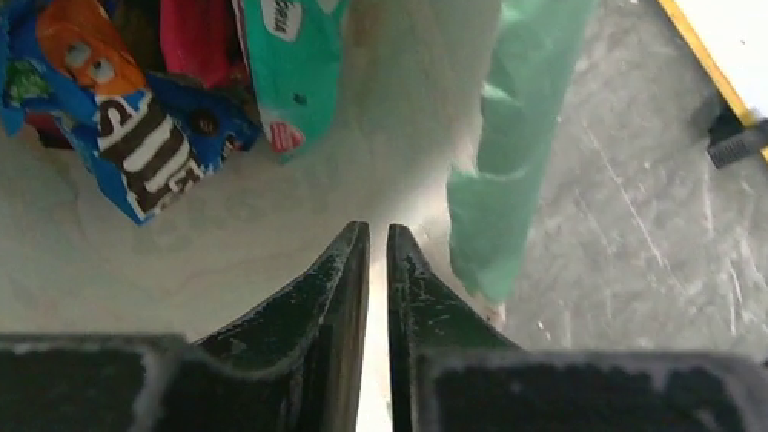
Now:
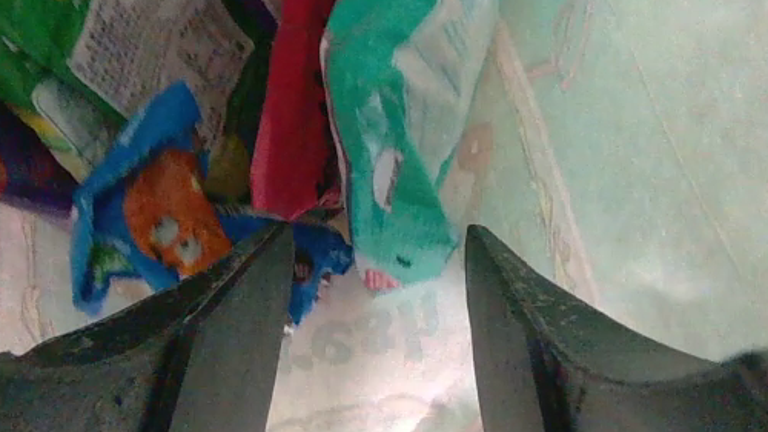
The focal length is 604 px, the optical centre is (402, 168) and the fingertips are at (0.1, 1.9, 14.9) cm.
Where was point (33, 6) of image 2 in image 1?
out of view
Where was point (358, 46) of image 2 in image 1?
out of view
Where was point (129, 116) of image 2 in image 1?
out of view
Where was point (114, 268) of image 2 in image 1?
[30, 91]
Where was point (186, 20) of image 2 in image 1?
out of view
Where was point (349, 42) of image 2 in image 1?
out of view
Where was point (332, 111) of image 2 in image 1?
out of view
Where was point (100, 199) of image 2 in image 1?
[12, 23]
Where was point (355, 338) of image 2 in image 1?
[266, 201]
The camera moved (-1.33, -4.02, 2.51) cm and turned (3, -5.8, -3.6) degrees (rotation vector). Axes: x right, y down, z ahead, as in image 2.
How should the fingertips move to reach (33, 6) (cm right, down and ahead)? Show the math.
Match in image 1: out of view, so can't triangulate
Depth by eye ~ 13.0 cm
Right of the camera ~ -8.1 cm
Down from the camera ~ -3.5 cm
From the fingertips = (right, down, depth) - fingertips = (-8.1, -3.5, 13.0) - (0.1, 1.9, 14.9) = (-8.2, -5.4, -1.9) cm
Between the fingers? no
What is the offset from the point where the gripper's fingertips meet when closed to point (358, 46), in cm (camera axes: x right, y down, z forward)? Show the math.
Match in image 1: out of view, so can't triangulate
Depth by eye ~ 13.7 cm
Right of the camera = (x - centre x) * depth / focal length = (358 - 402) * 13.7 / 604 = -1.0 cm
Down from the camera = (y - centre y) * depth / focal length = (46 - 168) * 13.7 / 604 = -2.8 cm
From the fingertips = (right, down, depth) - fingertips = (-1.0, -2.8, 13.7) - (0.1, 1.9, 14.9) = (-1.1, -4.7, -1.2) cm
Between the fingers? no
